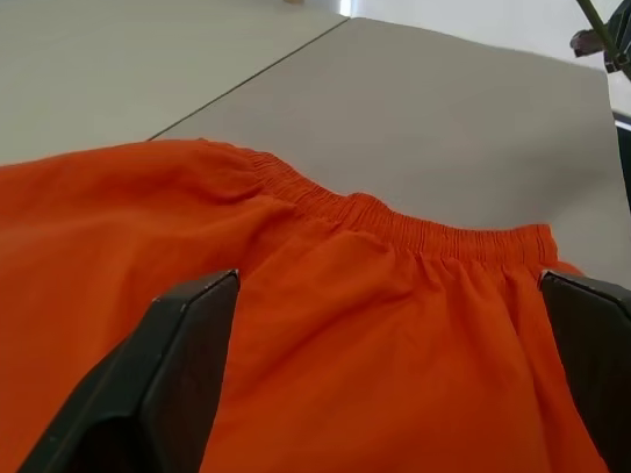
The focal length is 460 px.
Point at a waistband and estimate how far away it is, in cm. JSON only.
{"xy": [529, 244], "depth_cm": 27.5}
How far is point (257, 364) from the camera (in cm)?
20.5
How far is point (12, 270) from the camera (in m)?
0.212
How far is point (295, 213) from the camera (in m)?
0.292
